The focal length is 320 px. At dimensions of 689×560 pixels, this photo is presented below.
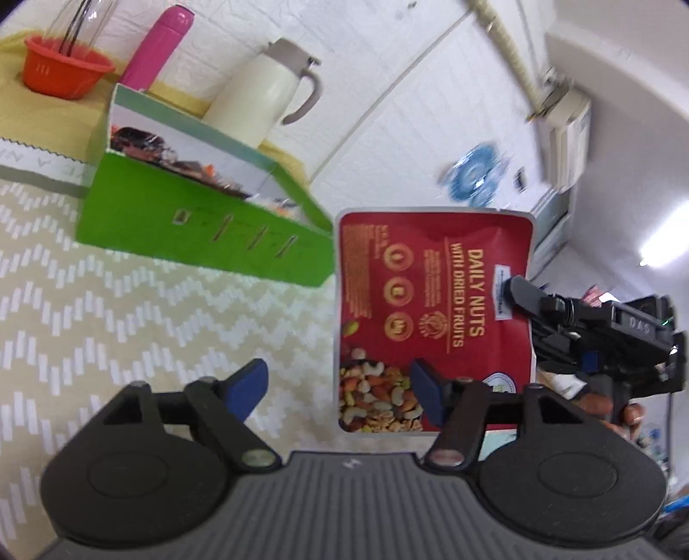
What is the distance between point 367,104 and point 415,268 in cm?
74.2

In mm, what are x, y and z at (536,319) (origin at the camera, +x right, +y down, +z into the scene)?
(103, 19, 161)

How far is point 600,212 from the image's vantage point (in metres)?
1.921

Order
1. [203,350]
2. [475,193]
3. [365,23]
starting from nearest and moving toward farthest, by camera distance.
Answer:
[203,350] < [365,23] < [475,193]

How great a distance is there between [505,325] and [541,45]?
134.1 cm

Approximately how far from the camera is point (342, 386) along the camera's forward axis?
6.28 inches

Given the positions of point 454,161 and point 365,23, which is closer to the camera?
point 365,23

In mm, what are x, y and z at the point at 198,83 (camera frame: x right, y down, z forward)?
(-303, -392, 475)

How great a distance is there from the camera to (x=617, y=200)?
157.5 centimetres

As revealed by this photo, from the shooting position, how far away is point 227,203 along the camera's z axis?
0.703 ft

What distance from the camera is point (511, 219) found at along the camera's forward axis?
161 mm

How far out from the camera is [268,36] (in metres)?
0.478

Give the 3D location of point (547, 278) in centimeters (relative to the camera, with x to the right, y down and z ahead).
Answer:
(214.7, -9.0, 312.8)

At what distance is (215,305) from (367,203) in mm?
868

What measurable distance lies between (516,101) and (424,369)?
4.506ft

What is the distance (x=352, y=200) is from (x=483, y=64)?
2.159 ft

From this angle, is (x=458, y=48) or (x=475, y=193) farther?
(x=475, y=193)

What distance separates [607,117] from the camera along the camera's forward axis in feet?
3.325

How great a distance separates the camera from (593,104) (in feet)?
3.340

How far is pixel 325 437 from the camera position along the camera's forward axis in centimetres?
19.7

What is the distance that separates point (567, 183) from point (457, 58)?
1.327 meters

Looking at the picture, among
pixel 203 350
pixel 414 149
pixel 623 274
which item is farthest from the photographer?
pixel 623 274

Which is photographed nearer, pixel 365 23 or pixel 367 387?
pixel 367 387
